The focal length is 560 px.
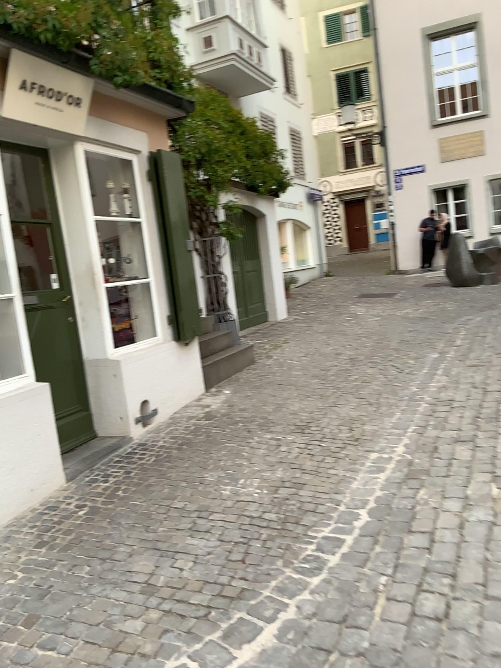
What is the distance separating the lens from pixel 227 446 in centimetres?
407

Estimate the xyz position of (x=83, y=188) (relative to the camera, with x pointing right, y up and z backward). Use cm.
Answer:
(-129, 111, -428)

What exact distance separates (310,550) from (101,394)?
2.34m

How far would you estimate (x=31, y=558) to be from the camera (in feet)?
9.12

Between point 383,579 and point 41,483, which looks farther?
point 41,483

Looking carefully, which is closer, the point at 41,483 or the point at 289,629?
the point at 289,629

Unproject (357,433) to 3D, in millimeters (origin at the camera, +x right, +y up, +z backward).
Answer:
(781, -745, -4105)

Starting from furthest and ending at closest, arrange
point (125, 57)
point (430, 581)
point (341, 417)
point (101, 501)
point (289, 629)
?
1. point (341, 417)
2. point (125, 57)
3. point (101, 501)
4. point (430, 581)
5. point (289, 629)

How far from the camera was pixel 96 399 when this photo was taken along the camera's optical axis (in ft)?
14.4

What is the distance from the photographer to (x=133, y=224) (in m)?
4.79

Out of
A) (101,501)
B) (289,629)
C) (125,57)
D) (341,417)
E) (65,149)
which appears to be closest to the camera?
(289,629)

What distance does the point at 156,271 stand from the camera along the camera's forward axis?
4.93 metres

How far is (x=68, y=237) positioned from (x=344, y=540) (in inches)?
117

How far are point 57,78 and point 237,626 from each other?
11.4ft

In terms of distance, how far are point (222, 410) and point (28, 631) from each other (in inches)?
110

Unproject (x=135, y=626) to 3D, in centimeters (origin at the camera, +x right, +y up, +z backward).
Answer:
(-45, -115, -218)

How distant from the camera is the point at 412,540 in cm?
257

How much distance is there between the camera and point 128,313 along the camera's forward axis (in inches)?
189

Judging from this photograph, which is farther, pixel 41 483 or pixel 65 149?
pixel 65 149

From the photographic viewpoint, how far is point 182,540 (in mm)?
2803

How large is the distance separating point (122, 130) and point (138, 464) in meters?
2.63

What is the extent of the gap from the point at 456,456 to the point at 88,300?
2.90m

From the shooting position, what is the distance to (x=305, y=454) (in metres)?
3.80
